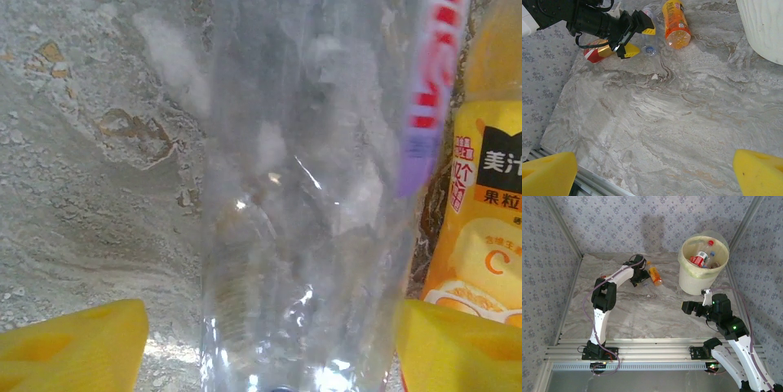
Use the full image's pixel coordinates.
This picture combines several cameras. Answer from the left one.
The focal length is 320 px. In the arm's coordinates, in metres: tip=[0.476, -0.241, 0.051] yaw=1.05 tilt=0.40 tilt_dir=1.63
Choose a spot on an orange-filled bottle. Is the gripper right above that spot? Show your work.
Orange-filled bottle: at (481, 204)
Going straight down, the gripper lands at: (244, 274)
Gap right in the picture ≈ 0.070 m
Gap up in the picture ≈ 0.029 m
Picture right, in the arm's axes = (cos(yaw), sin(yaw)) = (cos(1.05), sin(1.05)) = (0.498, 0.867)
Picture up, in the arm's axes = (-sin(yaw), cos(yaw)) = (-0.867, 0.498)
Move = gap right × picture right + gap up × picture up = 0.070 × (0.498, 0.867) + 0.029 × (-0.867, 0.498) = (0.010, 0.075) m
Goal = tip + move = (0.476, -0.241) + (0.010, 0.075) = (0.486, -0.166) m
Length of the move = √(0.010² + 0.075²) = 0.076 m
Lined up (within 0.02 m)? 0.076 ≥ 0.02, so no
